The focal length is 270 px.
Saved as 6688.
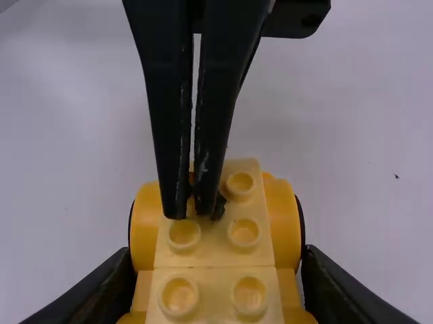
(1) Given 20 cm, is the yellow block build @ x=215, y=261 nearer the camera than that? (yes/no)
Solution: yes
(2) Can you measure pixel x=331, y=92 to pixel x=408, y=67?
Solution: About 7.5 cm.
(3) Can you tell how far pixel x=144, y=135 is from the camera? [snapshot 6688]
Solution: I'd say 15.8 cm.
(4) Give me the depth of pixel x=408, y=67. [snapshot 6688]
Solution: The camera is 20.3 cm from pixel x=408, y=67.
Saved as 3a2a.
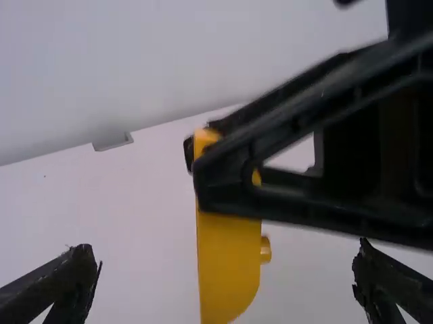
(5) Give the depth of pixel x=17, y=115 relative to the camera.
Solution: The camera is 39.3 cm from pixel x=17, y=115.
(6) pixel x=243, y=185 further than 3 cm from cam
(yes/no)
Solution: yes
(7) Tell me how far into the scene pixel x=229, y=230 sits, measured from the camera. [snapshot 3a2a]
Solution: It's about 8.4 cm away.
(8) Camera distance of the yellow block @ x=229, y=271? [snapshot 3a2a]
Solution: 8.8 cm from the camera.
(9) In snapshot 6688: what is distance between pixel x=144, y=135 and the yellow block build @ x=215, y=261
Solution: That's roughly 10.8 cm.
